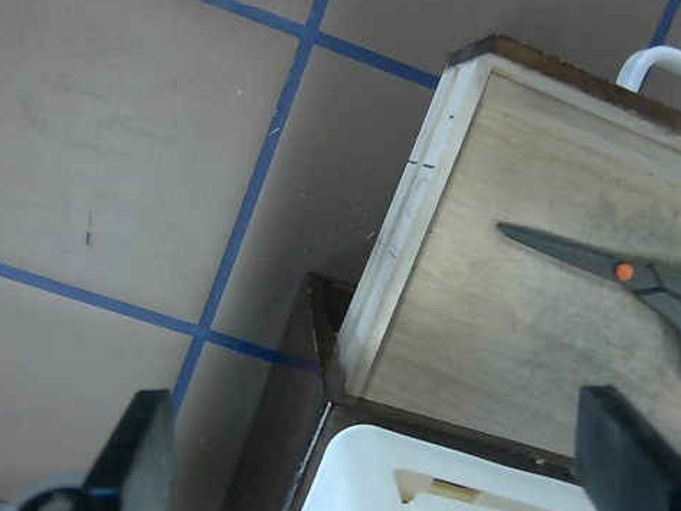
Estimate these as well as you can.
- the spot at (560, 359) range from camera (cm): 40.8
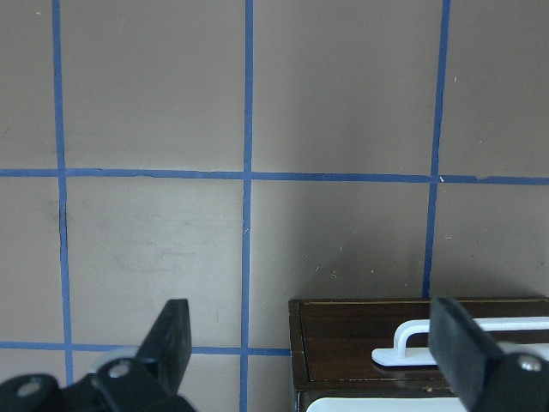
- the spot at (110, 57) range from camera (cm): 50.0
